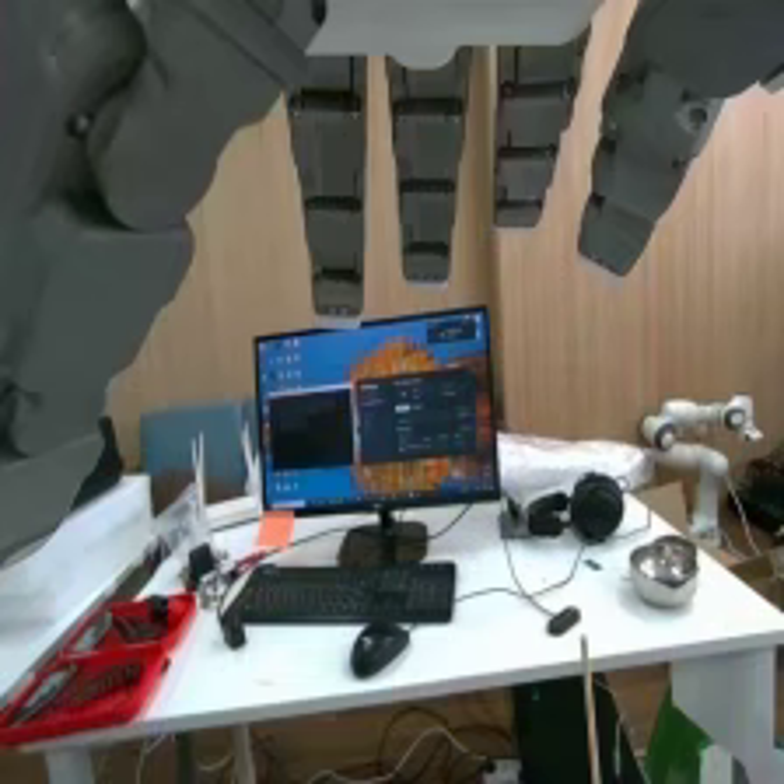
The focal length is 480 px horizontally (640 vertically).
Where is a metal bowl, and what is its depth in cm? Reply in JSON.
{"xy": [666, 572], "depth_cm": 80.7}
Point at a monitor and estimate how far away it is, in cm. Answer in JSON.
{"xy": [383, 418], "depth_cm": 108.7}
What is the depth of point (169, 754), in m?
1.749
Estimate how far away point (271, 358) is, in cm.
113.0
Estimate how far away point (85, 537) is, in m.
1.101
